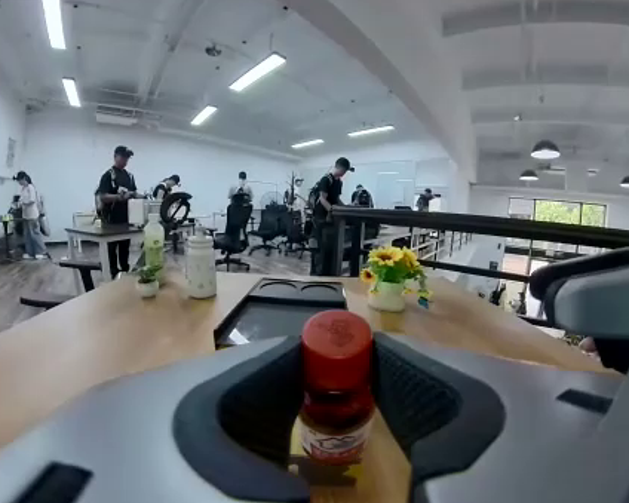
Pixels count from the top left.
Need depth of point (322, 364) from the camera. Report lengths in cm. Depth: 8.7 centimetres.
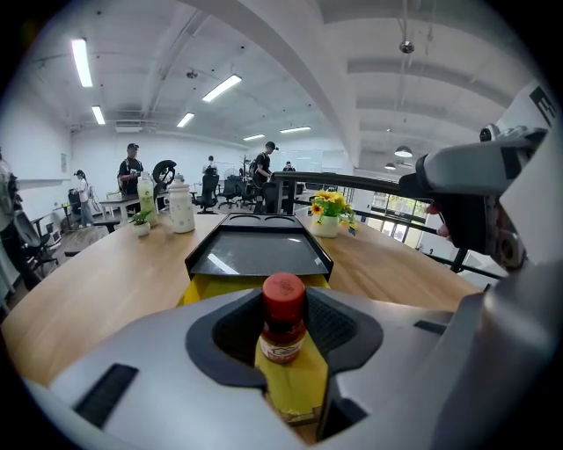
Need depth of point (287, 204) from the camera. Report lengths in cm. Depth: 118.1 centimetres.
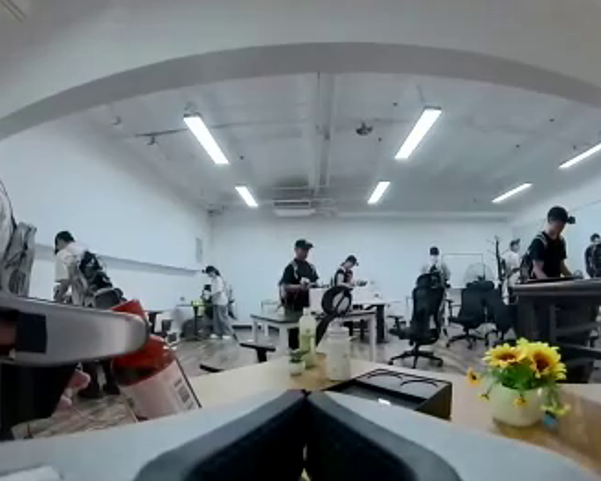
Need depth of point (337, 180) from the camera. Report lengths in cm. Depth: 589.2 centimetres.
